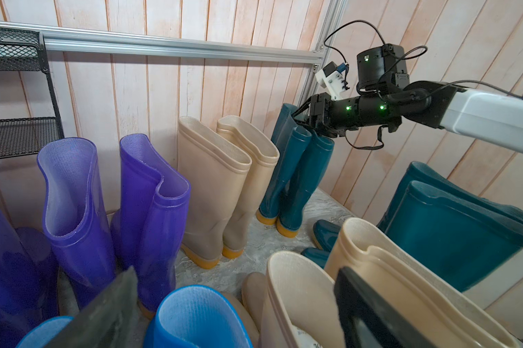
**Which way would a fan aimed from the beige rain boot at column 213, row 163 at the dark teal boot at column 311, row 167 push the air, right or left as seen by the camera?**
Right.

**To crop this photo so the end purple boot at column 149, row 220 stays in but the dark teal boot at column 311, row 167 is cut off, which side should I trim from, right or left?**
Right.

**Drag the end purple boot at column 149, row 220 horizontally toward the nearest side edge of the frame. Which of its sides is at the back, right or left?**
Right.

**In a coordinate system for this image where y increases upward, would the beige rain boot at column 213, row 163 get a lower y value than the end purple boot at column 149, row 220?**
No.

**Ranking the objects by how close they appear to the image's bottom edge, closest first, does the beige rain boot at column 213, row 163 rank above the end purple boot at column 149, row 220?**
No.

